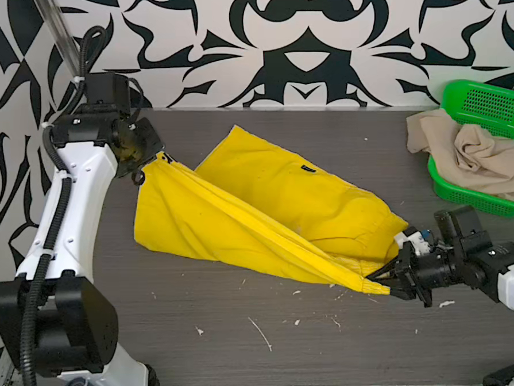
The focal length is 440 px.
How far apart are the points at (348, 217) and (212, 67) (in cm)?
54.0
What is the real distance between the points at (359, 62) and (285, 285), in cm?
61.3
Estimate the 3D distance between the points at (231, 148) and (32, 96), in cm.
47.1
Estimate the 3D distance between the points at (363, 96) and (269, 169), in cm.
37.7
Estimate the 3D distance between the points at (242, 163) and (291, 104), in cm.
27.1
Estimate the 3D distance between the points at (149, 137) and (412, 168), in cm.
67.9
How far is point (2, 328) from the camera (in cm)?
42.9
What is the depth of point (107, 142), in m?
0.557
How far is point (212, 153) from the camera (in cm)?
113.8
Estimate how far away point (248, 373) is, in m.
0.805
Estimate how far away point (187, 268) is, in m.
0.930
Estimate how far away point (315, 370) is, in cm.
81.0
